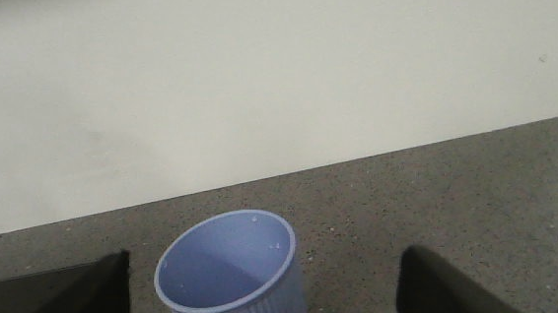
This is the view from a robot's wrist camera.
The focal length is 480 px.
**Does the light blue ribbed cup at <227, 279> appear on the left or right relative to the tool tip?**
left

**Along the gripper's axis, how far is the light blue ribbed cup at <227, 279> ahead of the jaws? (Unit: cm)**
18.0

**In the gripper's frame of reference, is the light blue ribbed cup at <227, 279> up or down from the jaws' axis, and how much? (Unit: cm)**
down by 12.5

